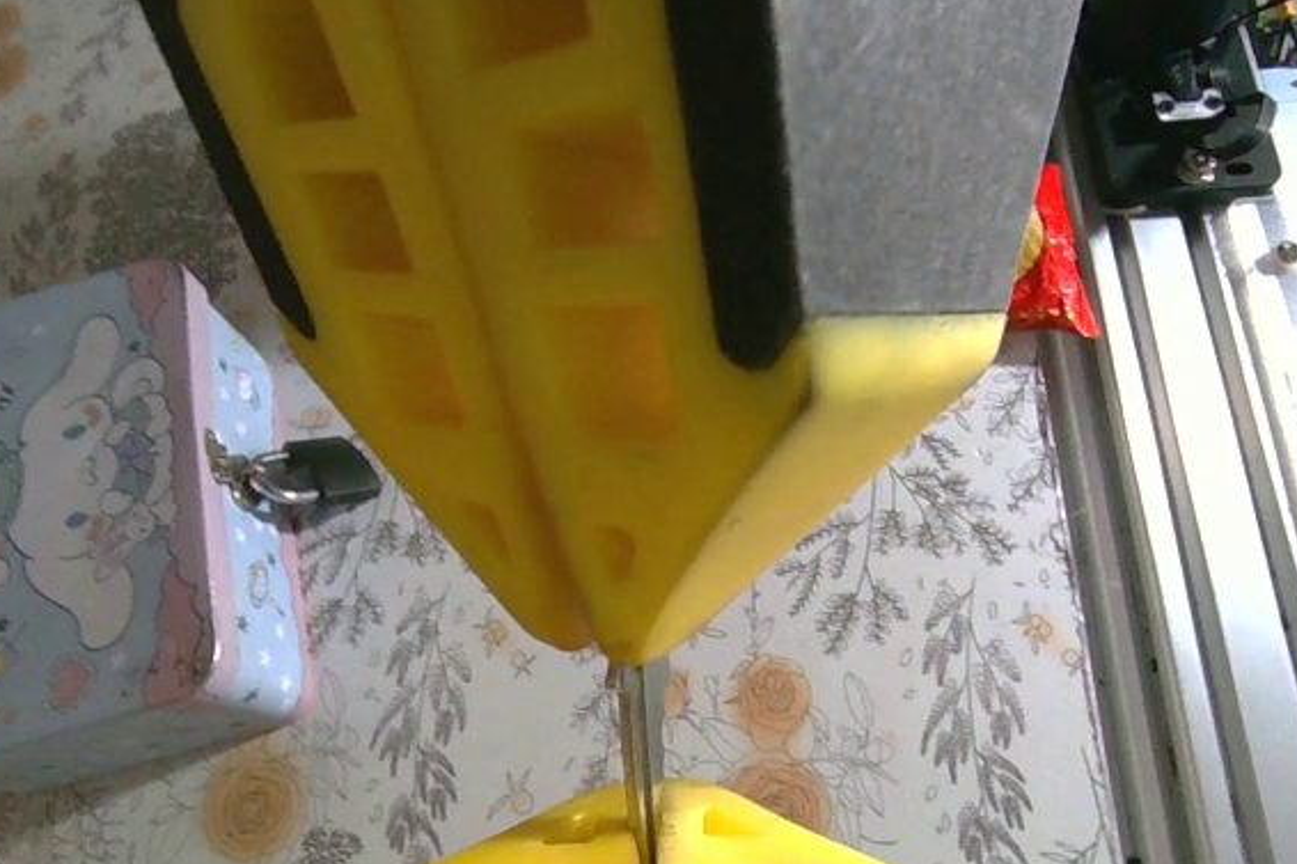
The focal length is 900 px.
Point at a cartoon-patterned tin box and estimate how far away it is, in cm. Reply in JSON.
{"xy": [95, 608], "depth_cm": 29.0}
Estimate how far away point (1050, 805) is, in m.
0.303
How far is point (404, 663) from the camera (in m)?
0.348
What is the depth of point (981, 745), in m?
0.312
